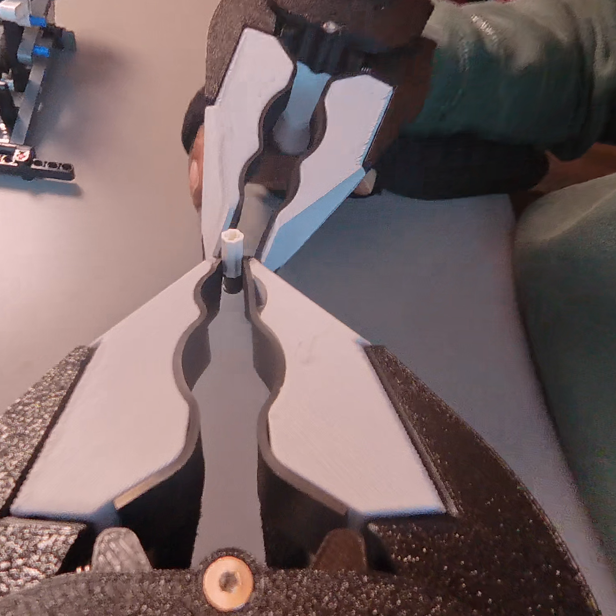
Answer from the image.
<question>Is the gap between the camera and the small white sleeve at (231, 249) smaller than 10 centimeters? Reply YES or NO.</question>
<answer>NO</answer>
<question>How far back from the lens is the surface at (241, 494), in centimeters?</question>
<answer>18.1</answer>
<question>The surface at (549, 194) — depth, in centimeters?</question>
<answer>33.4</answer>
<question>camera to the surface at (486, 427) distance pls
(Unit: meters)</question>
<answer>0.243</answer>
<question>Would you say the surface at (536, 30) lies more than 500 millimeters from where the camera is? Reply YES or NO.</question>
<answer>NO</answer>
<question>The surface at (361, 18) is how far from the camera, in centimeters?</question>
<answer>18.5</answer>
